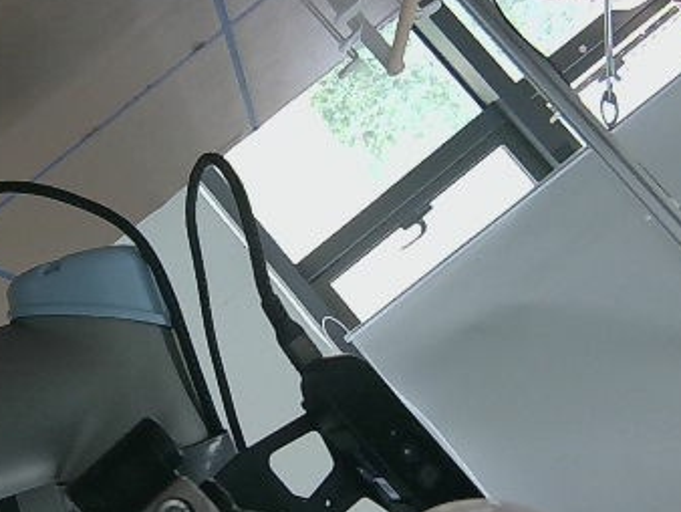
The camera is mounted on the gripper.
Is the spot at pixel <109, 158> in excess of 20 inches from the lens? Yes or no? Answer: Yes.
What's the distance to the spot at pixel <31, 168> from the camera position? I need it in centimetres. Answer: The camera is 97.5 centimetres from the spot at pixel <31, 168>.
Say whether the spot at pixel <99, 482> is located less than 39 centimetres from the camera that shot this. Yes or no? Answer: Yes.
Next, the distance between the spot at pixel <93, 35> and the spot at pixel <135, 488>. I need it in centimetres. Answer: About 66.0 centimetres.
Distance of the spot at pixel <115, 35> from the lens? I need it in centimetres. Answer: It's about 87.3 centimetres away.
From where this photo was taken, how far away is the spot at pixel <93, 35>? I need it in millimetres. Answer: Looks like 842 millimetres.
